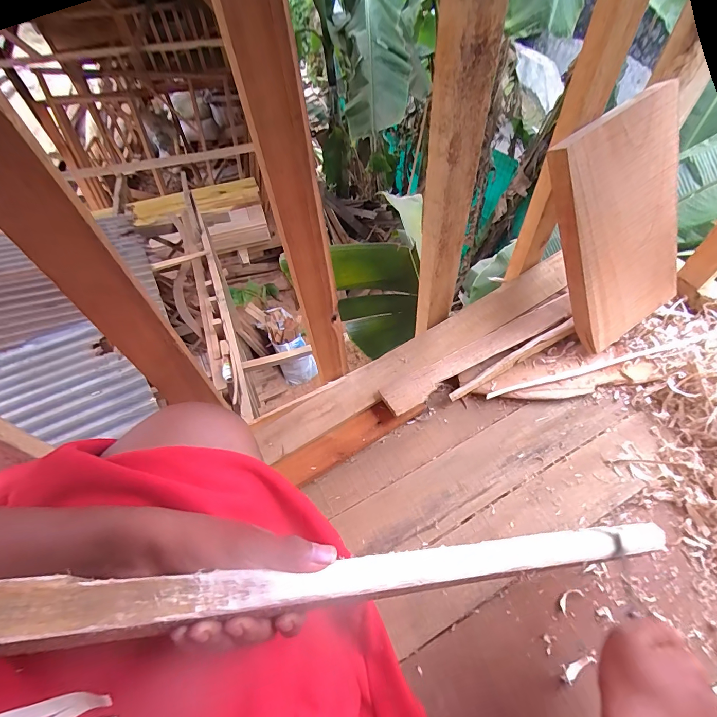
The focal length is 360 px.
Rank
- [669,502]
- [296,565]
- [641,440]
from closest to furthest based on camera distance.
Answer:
[296,565] < [669,502] < [641,440]

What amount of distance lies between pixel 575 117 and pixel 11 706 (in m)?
0.800

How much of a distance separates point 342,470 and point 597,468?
370mm

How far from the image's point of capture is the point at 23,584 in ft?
0.681

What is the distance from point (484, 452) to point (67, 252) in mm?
547

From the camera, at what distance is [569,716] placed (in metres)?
0.379

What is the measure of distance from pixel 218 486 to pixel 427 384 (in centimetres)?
32.5

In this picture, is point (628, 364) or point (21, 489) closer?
point (21, 489)

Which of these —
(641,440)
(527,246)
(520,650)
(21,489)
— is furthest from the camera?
(527,246)

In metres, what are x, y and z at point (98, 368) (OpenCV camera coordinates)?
(-1.118, 0.043, 1.556)

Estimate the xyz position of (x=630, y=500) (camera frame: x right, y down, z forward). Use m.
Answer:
(0.367, 0.191, 0.489)

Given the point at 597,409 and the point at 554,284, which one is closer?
the point at 597,409

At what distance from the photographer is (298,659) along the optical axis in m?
0.359

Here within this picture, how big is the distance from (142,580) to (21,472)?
0.245 m

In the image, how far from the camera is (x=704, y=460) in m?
0.499

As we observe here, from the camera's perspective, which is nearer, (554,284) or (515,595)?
(515,595)

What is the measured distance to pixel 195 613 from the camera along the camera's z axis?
0.728 feet

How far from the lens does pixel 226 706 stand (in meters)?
0.316

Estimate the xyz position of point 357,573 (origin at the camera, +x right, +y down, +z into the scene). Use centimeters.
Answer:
(-0.1, 16.1, 27.2)

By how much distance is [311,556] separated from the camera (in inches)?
10.23

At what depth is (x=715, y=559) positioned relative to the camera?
17.40 inches

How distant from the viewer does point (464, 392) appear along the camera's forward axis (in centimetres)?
58.4

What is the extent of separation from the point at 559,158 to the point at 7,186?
552 millimetres
